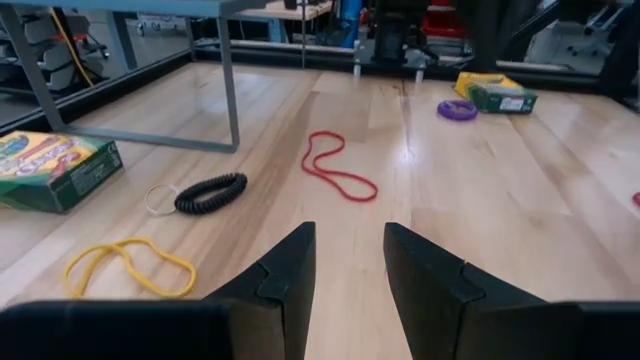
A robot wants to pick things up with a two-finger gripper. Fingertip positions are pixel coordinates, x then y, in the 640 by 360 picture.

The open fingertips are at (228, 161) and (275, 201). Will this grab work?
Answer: No

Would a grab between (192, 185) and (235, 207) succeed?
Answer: Yes

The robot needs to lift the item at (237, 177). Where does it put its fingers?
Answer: [[161, 220], [260, 178]]

